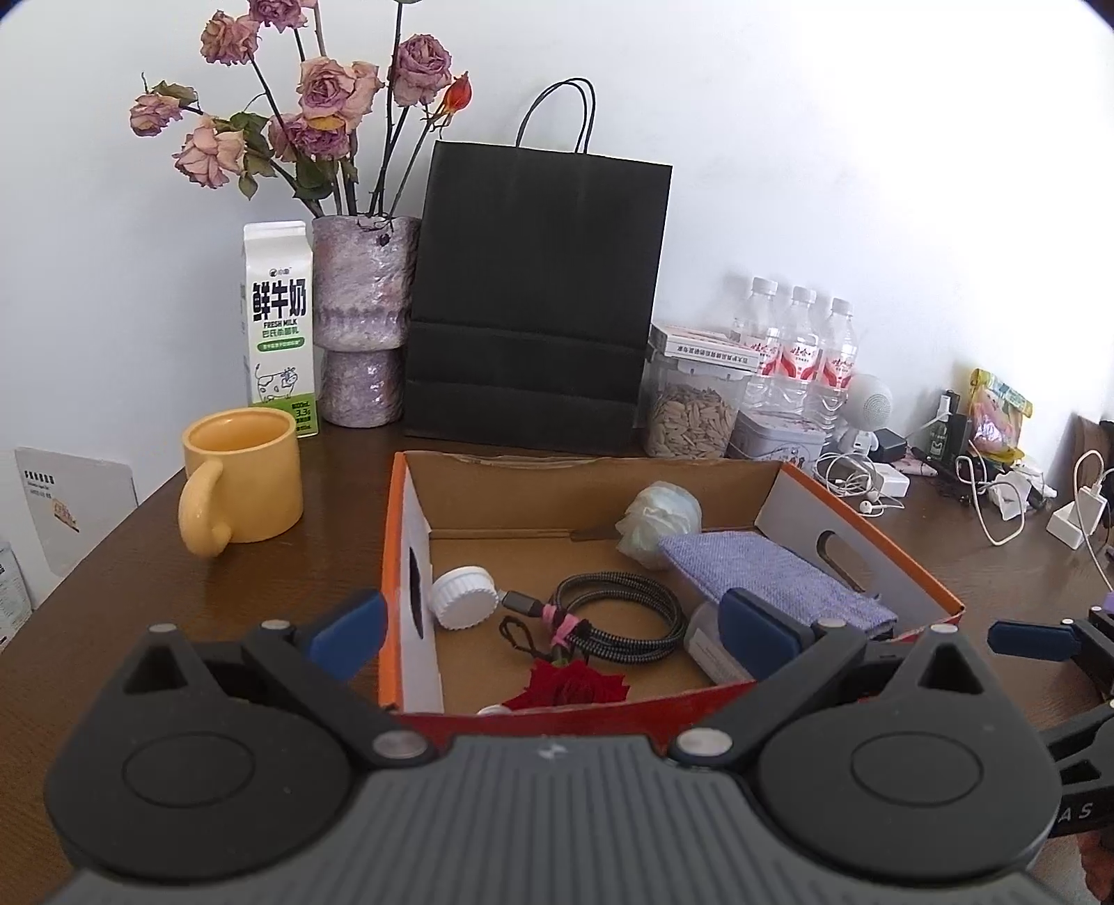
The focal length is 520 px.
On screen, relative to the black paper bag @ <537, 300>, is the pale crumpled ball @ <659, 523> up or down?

Down.

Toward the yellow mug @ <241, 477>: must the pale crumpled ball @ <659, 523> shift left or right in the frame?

Left.

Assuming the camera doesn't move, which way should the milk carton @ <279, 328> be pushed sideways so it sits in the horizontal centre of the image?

Right.

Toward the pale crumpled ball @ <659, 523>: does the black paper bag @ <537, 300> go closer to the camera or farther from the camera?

Closer.

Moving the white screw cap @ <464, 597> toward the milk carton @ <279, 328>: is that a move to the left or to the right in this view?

Left.

